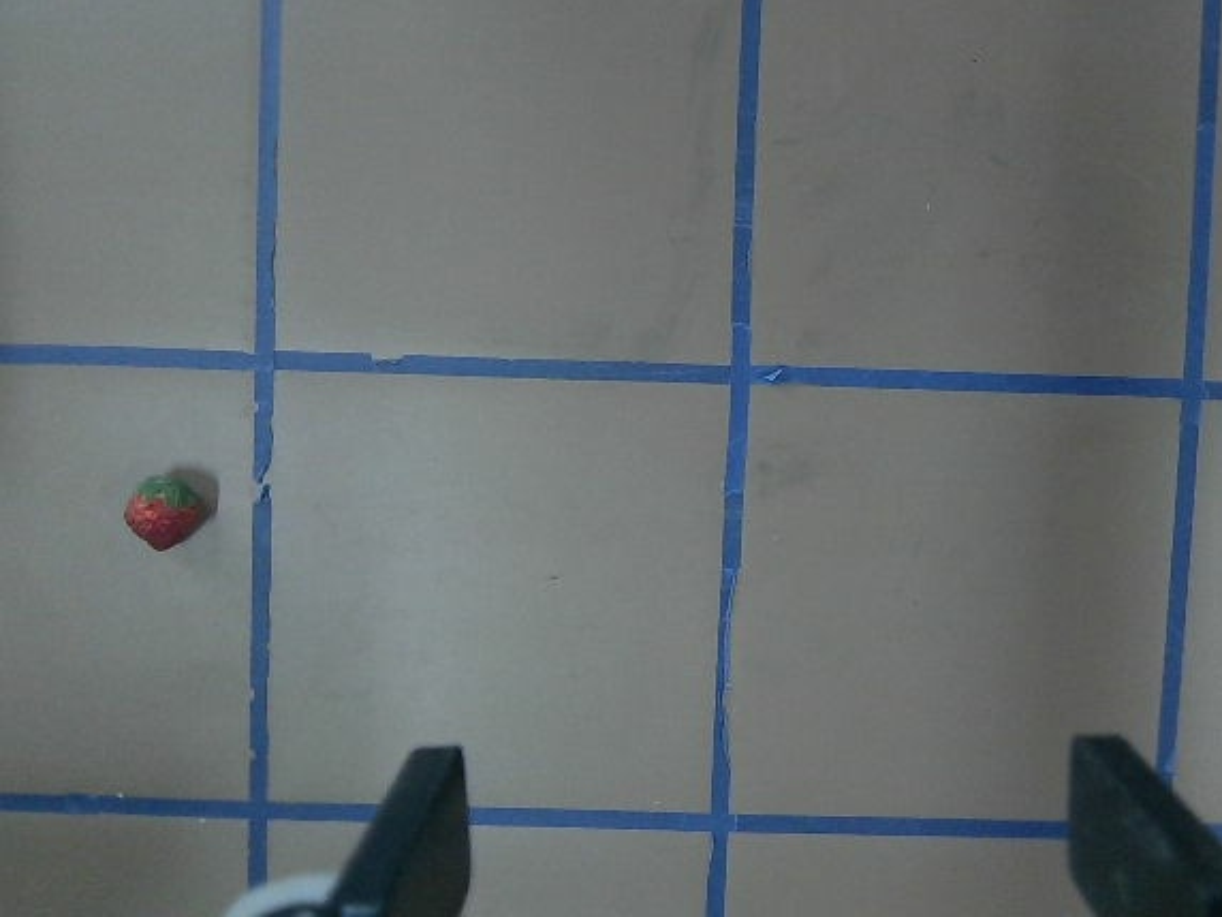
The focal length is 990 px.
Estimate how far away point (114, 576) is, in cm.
51.0
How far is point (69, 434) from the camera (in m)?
0.505
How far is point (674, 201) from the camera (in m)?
0.505
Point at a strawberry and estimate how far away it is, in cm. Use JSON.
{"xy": [163, 511], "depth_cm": 48.1}
